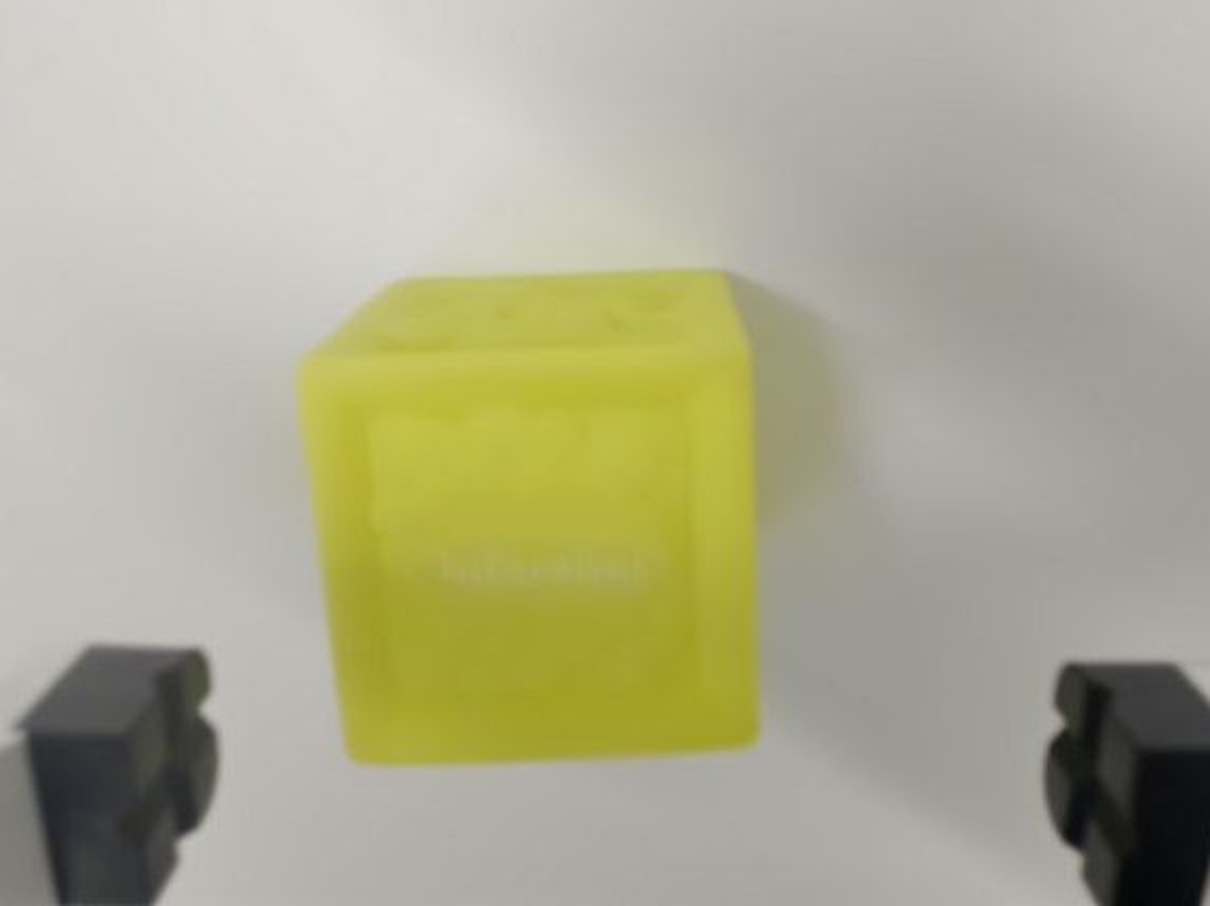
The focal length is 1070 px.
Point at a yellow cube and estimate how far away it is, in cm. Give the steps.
Position in the image: (528, 442)
Opposite edges: (317, 524), (752, 511)
Size in pixels = √((752 - 317)² + (524 - 511)²) = 435 px
Actual size ≈ 5.5 cm
Distance = focal length · actual size / size in pixels = 1070 · 5.5 / 435 = 13.5 cm
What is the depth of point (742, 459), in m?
0.133
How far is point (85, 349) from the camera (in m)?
0.180
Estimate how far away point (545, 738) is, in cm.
14.1
